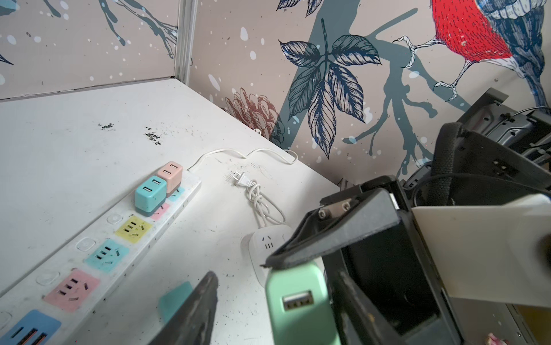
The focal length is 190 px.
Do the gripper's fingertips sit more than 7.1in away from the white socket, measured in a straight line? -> yes
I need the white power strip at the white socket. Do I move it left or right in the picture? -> right
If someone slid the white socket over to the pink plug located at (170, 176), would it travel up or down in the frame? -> up
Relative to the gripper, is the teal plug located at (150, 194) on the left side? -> yes
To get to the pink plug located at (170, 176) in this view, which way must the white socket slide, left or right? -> left
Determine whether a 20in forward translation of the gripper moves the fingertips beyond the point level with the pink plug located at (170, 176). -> yes
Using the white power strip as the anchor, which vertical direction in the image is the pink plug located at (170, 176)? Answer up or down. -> up
